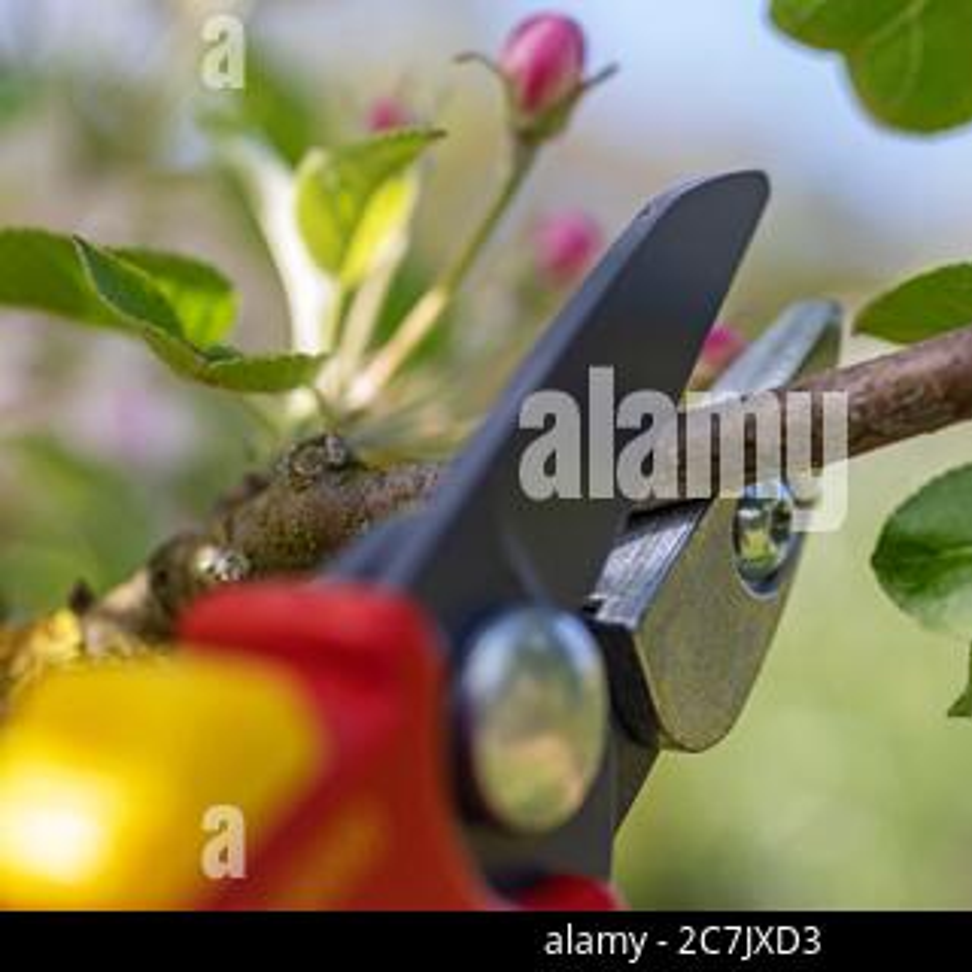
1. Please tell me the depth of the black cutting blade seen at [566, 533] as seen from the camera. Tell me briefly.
The camera is separated from the black cutting blade seen at [566, 533] by 11 in.
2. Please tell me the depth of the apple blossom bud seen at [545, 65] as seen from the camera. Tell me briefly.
The camera is separated from the apple blossom bud seen at [545, 65] by 16 in.
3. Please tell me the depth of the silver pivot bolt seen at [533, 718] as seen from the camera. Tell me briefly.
The camera is separated from the silver pivot bolt seen at [533, 718] by 10 in.
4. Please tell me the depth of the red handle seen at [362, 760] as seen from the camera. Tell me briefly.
The camera is separated from the red handle seen at [362, 760] by 9 in.
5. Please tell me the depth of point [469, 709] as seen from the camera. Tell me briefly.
The camera is separated from point [469, 709] by 10 in.
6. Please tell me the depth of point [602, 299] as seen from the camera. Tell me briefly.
The camera is separated from point [602, 299] by 12 in.
